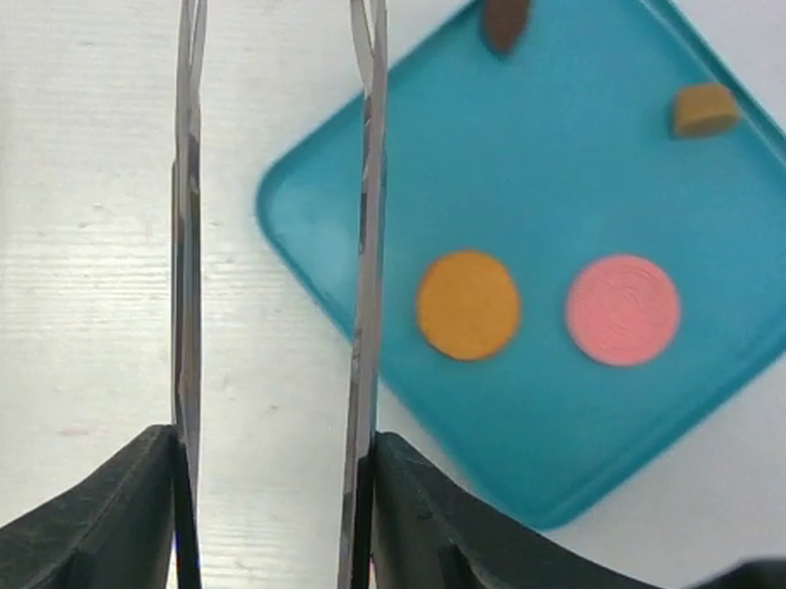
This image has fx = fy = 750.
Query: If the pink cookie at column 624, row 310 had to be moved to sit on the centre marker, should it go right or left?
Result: left
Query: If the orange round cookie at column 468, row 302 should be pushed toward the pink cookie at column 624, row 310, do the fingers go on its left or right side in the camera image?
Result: left
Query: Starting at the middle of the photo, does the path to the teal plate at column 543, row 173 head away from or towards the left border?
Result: away from
